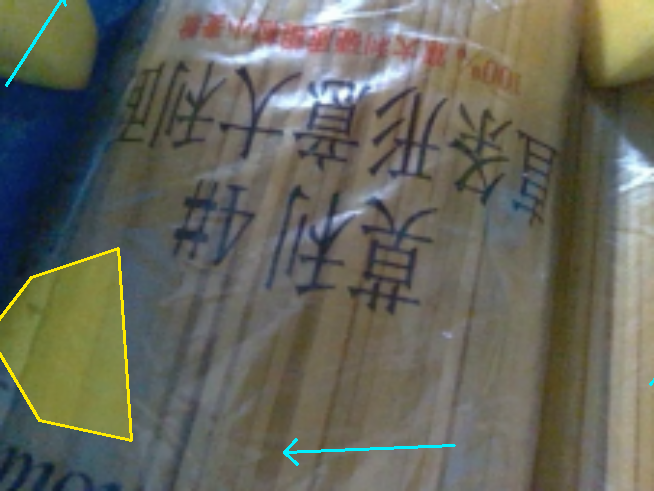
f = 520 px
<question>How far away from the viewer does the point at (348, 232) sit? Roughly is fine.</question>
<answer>~7 cm</answer>
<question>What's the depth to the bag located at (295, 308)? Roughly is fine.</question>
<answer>~6 cm</answer>
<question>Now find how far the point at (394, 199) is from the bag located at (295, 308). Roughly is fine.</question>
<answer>~2 cm</answer>
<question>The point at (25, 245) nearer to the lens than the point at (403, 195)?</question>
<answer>No</answer>
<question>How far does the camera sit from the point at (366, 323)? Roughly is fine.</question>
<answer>~6 cm</answer>
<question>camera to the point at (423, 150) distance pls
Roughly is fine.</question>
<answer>~7 cm</answer>
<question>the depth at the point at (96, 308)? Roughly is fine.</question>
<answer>~7 cm</answer>
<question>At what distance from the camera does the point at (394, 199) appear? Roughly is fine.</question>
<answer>~7 cm</answer>
